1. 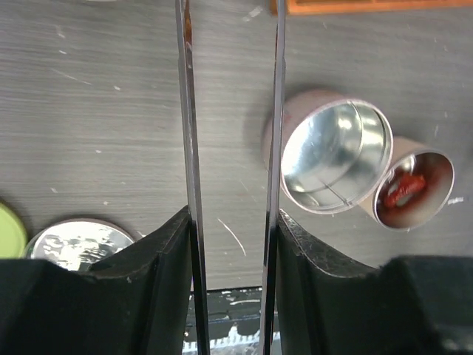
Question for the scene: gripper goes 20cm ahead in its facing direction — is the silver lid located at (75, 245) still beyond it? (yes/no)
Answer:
no
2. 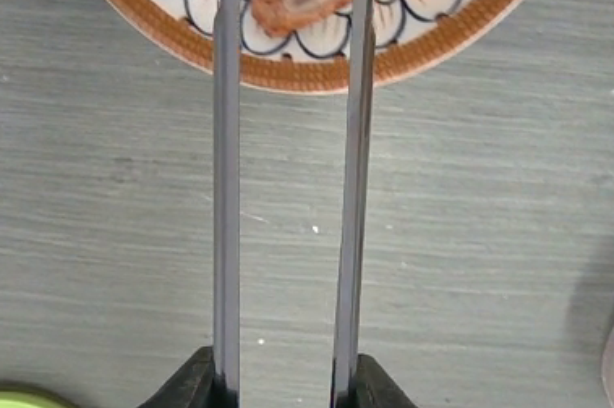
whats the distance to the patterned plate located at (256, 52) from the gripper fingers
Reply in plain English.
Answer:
The separation between the fingertips and the patterned plate located at (256, 52) measures 15.2cm.
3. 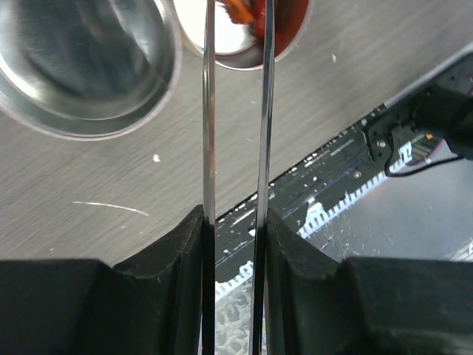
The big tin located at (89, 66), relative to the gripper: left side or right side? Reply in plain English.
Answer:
To bring the tool in line with the big tin located at (89, 66), nudge it left.
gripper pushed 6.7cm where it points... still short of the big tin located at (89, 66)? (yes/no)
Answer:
yes
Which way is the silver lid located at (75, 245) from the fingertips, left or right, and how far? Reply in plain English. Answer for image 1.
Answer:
To line the gripper up with the silver lid located at (75, 245), it needs to move 19.9cm left.
